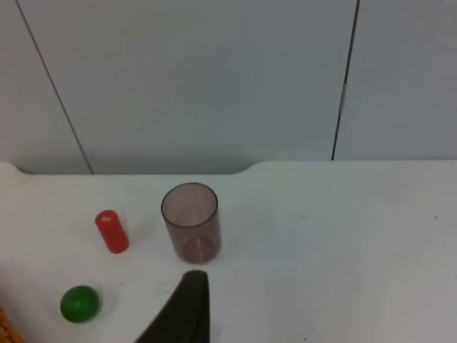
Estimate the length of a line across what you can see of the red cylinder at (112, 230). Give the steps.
Real size ~ 2.8 cm
Edges: (102, 236), (121, 226)
Apparent size = sqrt((121 - 102)**2 + (236 - 226)**2) = 21 px
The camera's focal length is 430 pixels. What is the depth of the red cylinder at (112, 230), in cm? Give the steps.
Depth = focal length * real size / apparent size = 430 * 2.8 / 21 = 57.3 cm
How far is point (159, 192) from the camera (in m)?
0.684
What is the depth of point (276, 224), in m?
0.625
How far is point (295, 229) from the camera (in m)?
0.617
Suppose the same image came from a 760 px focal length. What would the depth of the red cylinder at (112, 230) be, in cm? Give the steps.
Depth = focal length * real size / apparent size = 760 * 2.8 / 21 = 101.3 cm
